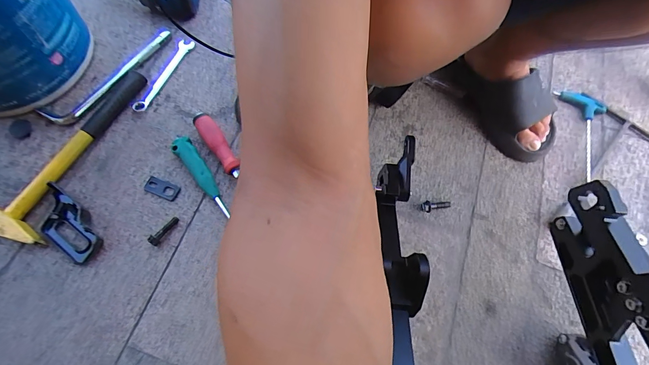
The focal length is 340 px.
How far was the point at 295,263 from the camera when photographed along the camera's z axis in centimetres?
17.2

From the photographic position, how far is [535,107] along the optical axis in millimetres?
557

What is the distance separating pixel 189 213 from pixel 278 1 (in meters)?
0.428

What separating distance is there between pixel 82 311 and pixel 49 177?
0.228 meters

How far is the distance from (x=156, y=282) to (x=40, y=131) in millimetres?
314

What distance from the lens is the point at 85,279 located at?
18.42 inches

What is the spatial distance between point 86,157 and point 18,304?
22.2 centimetres

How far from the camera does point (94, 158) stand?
539 millimetres

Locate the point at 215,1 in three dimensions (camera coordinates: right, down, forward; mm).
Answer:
(-211, -351, 663)

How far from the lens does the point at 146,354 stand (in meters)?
0.441

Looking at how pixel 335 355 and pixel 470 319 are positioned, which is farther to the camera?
pixel 470 319

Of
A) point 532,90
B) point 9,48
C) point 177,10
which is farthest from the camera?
point 177,10

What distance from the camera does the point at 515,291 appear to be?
0.499 meters

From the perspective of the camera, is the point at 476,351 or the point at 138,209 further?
the point at 138,209

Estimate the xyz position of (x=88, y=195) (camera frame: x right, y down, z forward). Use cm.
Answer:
(-35.0, 2.0, 50.7)

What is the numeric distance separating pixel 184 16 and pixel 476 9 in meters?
0.574

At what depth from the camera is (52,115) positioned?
553 mm

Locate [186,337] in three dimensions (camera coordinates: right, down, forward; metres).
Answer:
(-0.182, 0.205, 0.450)

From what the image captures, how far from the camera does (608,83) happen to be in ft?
2.138

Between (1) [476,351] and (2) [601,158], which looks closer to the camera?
(1) [476,351]

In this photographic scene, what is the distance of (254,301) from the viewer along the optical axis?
16.9 cm

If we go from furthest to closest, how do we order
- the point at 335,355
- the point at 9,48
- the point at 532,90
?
the point at 532,90 > the point at 9,48 > the point at 335,355

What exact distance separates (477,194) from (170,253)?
483 mm
